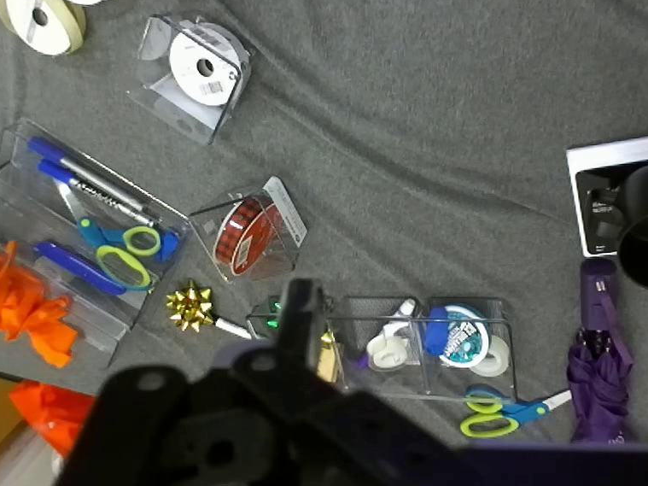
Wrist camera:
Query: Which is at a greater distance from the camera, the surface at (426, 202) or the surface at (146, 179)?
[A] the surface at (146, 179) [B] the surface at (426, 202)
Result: [A] the surface at (146, 179)
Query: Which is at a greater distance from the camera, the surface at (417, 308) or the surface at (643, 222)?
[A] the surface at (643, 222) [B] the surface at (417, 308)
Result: [B] the surface at (417, 308)
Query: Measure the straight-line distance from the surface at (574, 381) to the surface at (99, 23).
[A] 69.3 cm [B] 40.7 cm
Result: [A] 69.3 cm
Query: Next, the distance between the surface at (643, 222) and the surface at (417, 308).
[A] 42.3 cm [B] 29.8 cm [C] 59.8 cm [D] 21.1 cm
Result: [B] 29.8 cm
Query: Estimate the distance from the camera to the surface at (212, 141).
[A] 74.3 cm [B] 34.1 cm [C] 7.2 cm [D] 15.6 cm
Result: [A] 74.3 cm
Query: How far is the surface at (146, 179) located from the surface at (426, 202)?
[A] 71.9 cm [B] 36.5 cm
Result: [B] 36.5 cm
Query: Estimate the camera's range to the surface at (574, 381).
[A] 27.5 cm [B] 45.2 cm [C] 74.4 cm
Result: [C] 74.4 cm
